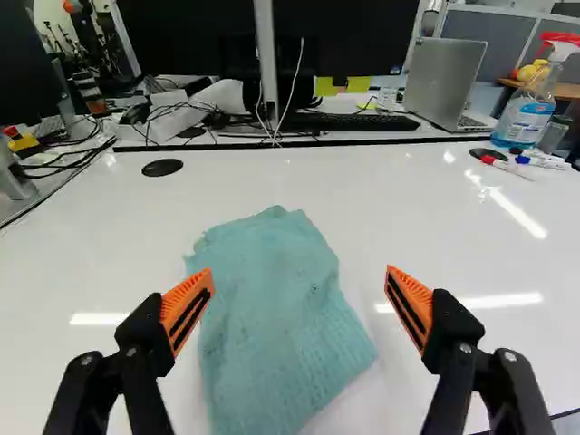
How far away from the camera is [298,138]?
0.641 metres

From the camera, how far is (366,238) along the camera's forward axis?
329 millimetres

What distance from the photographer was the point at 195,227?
34.6 centimetres

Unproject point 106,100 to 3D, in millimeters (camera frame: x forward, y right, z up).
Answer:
(630, -573, 376)

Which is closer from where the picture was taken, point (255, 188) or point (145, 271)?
point (145, 271)

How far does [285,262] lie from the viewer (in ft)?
0.888

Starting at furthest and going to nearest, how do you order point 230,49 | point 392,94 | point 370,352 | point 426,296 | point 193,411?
point 392,94 > point 230,49 > point 370,352 > point 193,411 > point 426,296

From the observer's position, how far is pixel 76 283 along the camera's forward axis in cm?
25.6

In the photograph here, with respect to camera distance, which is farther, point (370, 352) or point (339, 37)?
point (339, 37)

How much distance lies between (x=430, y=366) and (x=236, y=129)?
722 millimetres

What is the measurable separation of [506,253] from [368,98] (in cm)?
96.7

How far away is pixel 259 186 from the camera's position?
0.453m

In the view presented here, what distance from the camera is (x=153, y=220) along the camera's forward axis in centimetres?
35.3

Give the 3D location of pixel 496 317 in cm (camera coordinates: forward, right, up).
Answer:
(23.6, 22.1, -10.3)

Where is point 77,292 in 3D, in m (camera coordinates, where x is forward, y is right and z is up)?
(0.247, -0.259, -0.078)

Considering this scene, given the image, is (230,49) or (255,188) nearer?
(255,188)

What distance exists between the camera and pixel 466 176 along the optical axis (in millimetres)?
485

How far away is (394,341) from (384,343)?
0.011m

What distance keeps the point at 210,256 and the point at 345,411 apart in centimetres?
21.6

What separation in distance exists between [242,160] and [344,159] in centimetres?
25.8

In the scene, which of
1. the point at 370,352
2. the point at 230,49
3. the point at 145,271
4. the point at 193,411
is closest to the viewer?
the point at 193,411

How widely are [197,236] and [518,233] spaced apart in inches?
20.16

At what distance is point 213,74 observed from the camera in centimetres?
52.2
